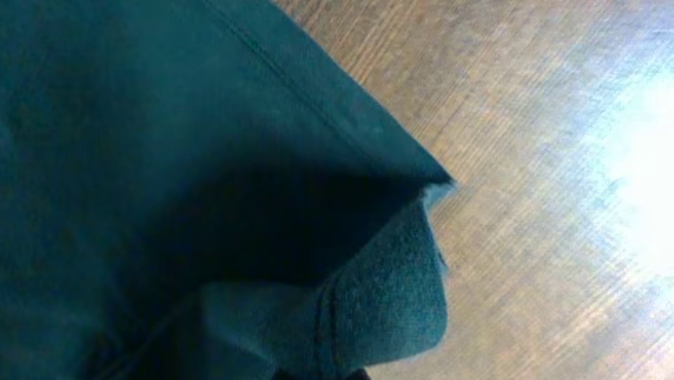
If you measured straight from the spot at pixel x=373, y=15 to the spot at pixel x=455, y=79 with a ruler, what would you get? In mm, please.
~50mm
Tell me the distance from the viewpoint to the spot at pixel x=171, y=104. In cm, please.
~22.9cm
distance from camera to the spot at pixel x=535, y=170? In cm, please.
~21.5cm
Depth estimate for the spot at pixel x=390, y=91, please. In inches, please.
~8.7in
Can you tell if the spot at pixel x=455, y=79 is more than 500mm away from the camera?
No
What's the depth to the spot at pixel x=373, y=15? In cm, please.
~21.8cm
